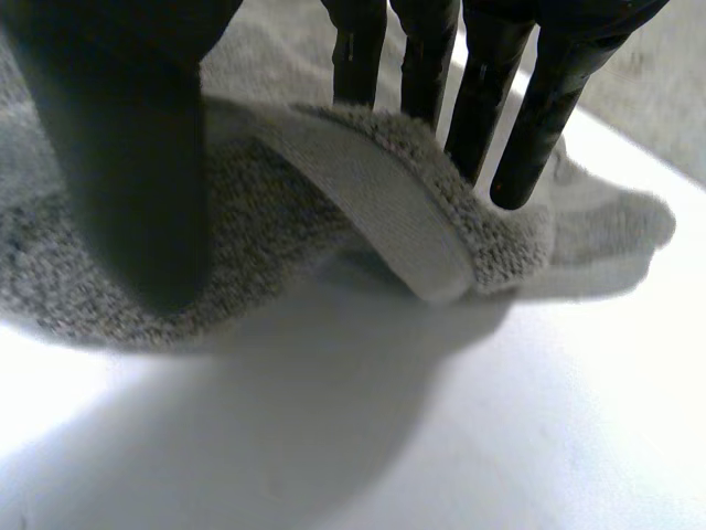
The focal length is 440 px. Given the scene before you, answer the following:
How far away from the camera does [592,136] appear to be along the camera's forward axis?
519mm

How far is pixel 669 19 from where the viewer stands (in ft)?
1.57

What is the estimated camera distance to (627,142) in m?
0.53

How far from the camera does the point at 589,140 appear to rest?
51.0 cm

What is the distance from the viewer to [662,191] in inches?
18.80

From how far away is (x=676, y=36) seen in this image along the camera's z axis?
1.576ft

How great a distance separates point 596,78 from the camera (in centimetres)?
53.8

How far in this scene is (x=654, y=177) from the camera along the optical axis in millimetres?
497

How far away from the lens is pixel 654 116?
516 millimetres
